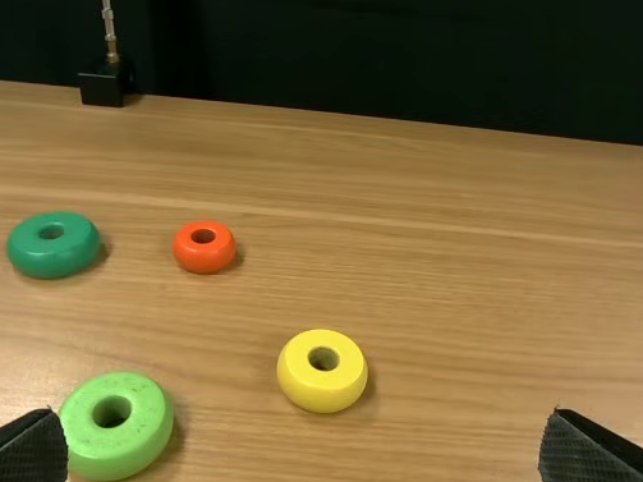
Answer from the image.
Tell me the distance between the spot at pixel (495,358) and the spot at pixel (125,81). Report lengths in millimetres. -> 493 mm.
Work out whether the spot at pixel (76,389) or the spot at pixel (495,358) is the more distant one. -> The spot at pixel (495,358).
What's the distance between the spot at pixel (458,307) and the spot at pixel (639,315) in millimetres? -> 135 mm.
Which is closer to the camera if you compare the spot at pixel (154,13) and the spot at pixel (639,315)? -> The spot at pixel (639,315).
Estimate how far the spot at pixel (76,389) lies from the spot at pixel (517,9) in the physical scene. Report lengths in millimetres. -> 638 mm.
Tell me how far into the scene the spot at pixel (517,9) sits, measured from the camera. Report lengths in millimetres. -> 625 mm.
What distance is the spot at pixel (125,81) from the camera at in millimetres? -> 567 mm.
Less than 200 mm from the camera: is that where the spot at pixel (458,307) is? -> Nope.
